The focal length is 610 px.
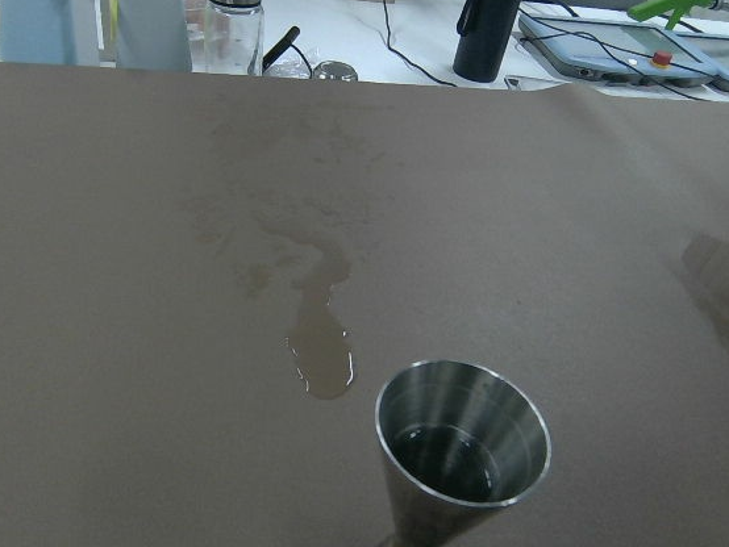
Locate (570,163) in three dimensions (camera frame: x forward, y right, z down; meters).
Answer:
(0.550, 0.182, -0.097)

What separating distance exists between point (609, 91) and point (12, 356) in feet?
3.161

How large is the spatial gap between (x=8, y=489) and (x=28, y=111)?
12.99 inches

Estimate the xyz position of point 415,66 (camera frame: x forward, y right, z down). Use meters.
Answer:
(0.944, 0.077, -0.318)

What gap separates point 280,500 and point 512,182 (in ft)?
1.108

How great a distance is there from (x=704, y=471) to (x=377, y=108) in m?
0.394

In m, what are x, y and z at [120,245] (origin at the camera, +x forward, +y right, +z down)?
(0.370, -0.149, -0.017)

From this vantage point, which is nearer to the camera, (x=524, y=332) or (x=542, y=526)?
(x=542, y=526)

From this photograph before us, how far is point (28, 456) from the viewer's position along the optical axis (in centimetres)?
25.8

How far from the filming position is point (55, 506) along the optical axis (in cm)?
24.4

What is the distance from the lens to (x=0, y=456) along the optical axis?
0.256 metres

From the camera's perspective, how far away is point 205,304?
1.129 ft

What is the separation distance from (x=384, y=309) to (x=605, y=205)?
24.2cm

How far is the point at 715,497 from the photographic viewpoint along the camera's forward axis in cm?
30.5

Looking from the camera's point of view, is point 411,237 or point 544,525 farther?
point 411,237

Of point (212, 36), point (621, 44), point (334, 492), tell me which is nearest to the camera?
point (334, 492)

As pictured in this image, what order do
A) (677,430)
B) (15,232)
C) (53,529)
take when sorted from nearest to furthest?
1. (53,529)
2. (677,430)
3. (15,232)

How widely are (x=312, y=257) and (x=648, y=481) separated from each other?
224mm

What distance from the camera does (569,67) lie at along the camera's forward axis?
1.002 m

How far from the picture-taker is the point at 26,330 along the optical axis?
308mm

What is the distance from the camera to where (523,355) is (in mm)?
357

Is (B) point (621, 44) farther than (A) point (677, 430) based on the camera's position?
Yes

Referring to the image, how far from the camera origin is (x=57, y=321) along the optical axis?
316 millimetres
